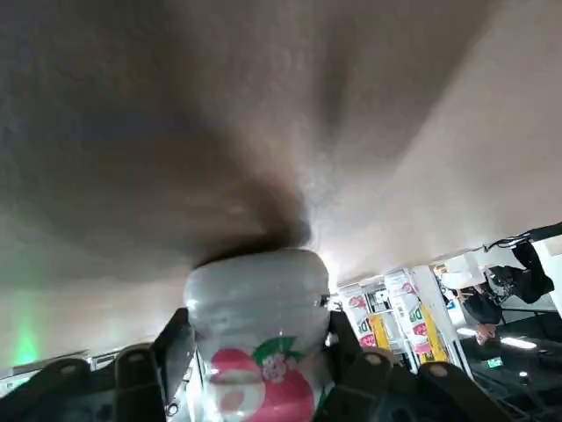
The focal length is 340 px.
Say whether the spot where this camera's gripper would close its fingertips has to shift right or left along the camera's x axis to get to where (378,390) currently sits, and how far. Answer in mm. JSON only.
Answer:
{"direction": "right", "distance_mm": 34}

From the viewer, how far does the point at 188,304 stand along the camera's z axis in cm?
11.9

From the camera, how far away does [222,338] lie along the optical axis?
111mm

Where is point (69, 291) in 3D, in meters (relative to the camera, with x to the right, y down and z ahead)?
(-0.080, 0.029, 0.128)

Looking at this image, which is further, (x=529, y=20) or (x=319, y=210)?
(x=319, y=210)

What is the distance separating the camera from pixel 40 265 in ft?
0.29

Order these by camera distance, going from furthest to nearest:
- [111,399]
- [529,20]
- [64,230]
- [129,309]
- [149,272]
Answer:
[129,309] > [149,272] > [111,399] > [64,230] > [529,20]

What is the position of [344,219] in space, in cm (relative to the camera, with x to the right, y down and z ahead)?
(2.5, 0.1, 13.5)

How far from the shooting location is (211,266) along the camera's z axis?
120 millimetres

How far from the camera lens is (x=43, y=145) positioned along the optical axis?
46mm

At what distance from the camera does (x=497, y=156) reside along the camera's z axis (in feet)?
0.35

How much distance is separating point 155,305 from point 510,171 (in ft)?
0.72

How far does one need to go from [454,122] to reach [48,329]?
245 mm

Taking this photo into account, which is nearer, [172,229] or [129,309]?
[172,229]

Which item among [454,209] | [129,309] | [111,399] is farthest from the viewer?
[129,309]

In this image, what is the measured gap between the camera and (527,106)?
0.247ft

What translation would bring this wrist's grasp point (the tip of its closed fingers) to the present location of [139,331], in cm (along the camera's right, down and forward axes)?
(-16.4, 8.8, 25.3)

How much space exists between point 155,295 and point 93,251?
0.11m

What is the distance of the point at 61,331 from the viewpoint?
236 millimetres

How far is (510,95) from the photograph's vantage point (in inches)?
2.67

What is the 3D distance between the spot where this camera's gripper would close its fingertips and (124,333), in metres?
0.31

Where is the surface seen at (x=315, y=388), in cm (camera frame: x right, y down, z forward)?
(1.1, 5.8, 11.3)

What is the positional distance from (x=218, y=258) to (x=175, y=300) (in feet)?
0.38

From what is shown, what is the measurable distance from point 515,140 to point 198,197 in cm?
9.0

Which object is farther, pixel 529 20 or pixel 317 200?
pixel 317 200

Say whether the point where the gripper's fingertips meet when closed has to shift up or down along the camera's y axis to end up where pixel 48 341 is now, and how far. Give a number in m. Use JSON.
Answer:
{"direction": "down", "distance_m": 0.053}

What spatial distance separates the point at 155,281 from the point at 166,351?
0.161 ft
